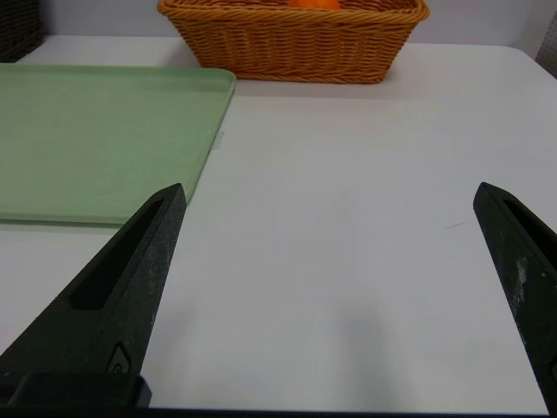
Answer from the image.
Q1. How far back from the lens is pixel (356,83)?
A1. approximately 45.1 cm

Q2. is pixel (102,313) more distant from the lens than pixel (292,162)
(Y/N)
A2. N

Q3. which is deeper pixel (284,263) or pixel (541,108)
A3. pixel (541,108)

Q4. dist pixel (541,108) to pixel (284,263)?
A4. approximately 35.8 cm

